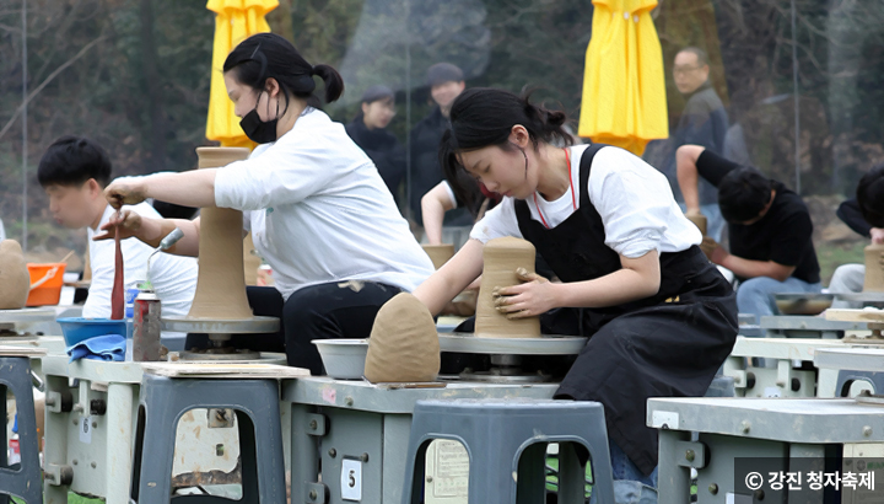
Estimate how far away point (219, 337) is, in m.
5.741
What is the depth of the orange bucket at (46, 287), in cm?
908.4
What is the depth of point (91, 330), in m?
5.752
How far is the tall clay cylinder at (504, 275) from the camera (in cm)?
509.1
